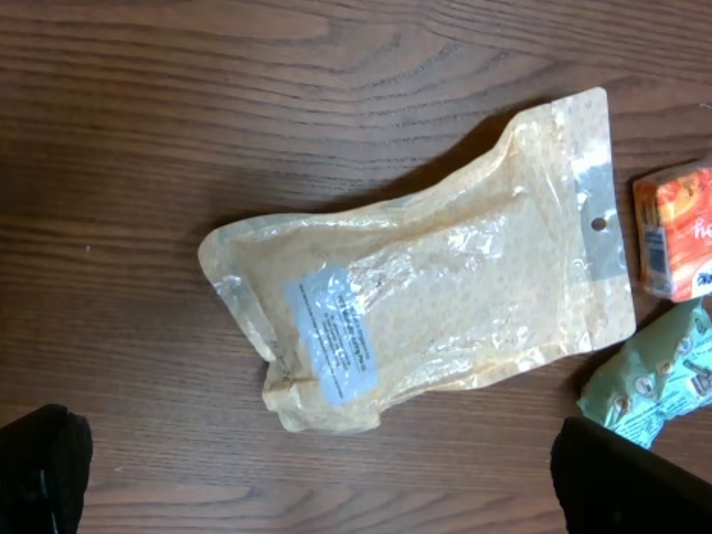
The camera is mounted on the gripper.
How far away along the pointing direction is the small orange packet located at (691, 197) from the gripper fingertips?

19 cm.

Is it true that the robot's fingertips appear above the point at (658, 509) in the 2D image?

Yes.

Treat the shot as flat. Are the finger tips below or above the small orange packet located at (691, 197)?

Below.

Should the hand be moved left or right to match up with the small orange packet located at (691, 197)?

Right.

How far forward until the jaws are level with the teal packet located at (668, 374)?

16 cm.

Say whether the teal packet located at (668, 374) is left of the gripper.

No.

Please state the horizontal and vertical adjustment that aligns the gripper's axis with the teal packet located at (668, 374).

Right by 21 cm; down by 12 cm.

